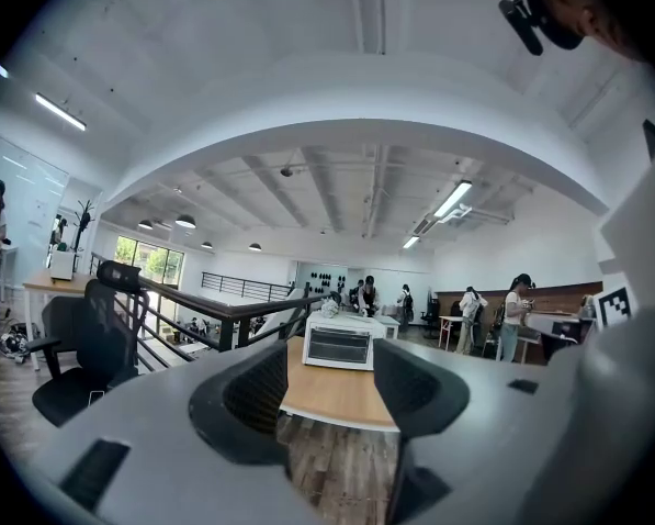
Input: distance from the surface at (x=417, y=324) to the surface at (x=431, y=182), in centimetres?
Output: approximately 472.9 cm
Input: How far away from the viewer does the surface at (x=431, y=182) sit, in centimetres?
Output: approximately 290.9 cm
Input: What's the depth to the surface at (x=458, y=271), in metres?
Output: approximately 4.255 m
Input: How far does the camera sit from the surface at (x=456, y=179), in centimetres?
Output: approximately 242.9 cm
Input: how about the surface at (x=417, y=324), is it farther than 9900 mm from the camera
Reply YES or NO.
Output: NO
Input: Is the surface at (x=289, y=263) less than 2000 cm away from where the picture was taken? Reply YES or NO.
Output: YES
